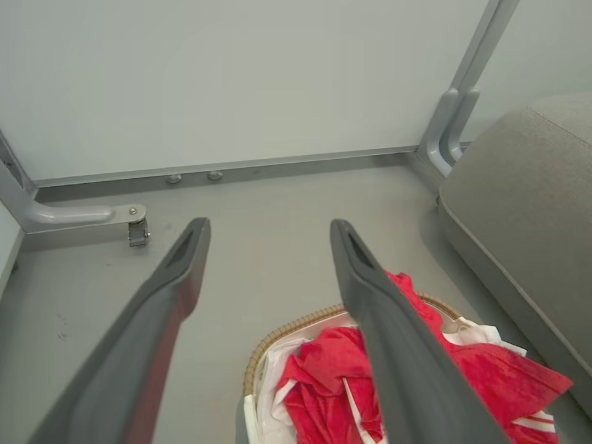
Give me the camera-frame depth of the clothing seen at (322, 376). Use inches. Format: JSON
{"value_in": 12.9}
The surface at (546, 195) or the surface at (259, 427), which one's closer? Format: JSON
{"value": "surface at (259, 427)"}
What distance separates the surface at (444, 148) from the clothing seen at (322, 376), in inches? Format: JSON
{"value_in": 27.6}
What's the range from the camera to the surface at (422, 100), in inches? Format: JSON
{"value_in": 28.3}
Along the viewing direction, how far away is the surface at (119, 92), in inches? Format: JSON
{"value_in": 19.0}
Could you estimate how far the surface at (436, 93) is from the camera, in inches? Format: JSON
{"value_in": 28.3}
